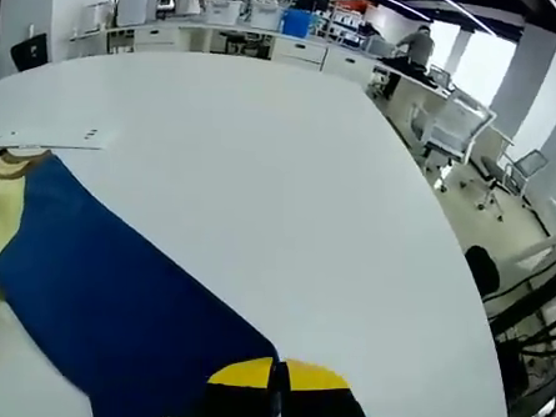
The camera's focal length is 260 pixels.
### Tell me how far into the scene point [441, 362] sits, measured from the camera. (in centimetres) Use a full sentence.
From where the picture was taken, point [441, 362] is about 15.1 centimetres away.

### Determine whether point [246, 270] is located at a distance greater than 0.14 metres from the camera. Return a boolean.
True

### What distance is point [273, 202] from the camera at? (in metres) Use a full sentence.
Seen from the camera, point [273, 202] lies at a depth of 0.242 metres.

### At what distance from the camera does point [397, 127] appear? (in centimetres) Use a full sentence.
In this image, the depth of point [397, 127] is roughly 271.3 centimetres.

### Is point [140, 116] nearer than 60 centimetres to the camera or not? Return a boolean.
True

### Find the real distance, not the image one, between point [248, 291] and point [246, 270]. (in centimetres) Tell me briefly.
As the crow flies, point [248, 291] to point [246, 270] is 1.7 centimetres.

